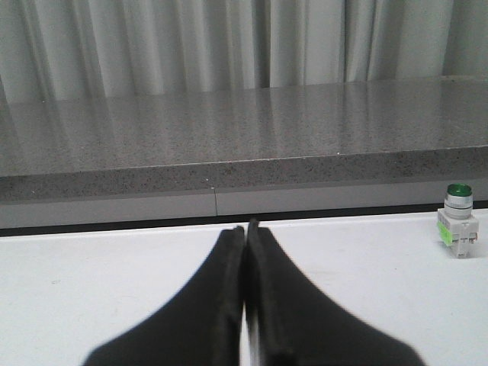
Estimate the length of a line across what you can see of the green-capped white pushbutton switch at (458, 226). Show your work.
Real size ~ 8.5 cm
Endpoints: (458, 183), (458, 257)
Size in the image = 257 - 183 = 74 px
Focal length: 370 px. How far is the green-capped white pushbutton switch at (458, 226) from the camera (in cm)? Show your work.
Distance from the camera = focal length * real size / size in the image = 370 * 8.5 / 74 = 42.5 cm
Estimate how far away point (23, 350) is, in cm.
34.3
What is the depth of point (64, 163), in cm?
55.0
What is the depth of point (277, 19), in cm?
104.9
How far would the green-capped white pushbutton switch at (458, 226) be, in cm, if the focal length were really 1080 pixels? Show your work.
Distance from the camera = focal length * real size / size in the image = 1080 * 8.5 / 74 = 124.1 cm
